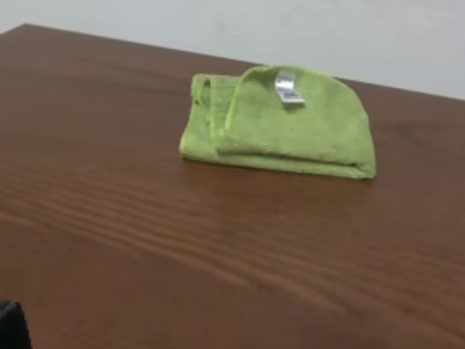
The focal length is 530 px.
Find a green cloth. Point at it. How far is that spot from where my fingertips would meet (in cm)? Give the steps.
Where the fingertips would meet: pixel (264, 331), depth ≈ 9.5 cm
Green cloth: pixel (255, 132), depth ≈ 45.6 cm
Forward = object depth - fingertip depth = 45.6 - 9.5 = 36.1 cm
Right of the fingertips ≈ -1.1 cm
Down from the fingertips ≈ -4.3 cm
Straight-line distance = sqrt(forward^2 + right^2 + down^2) = sqrt(36.1^2 + (-1.1)^2 + (-4.3)^2) = 36.4 cm
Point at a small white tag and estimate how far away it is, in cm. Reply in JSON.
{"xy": [287, 93], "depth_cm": 49.1}
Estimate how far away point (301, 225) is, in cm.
39.5
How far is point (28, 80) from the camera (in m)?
0.586
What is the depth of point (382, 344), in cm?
30.6
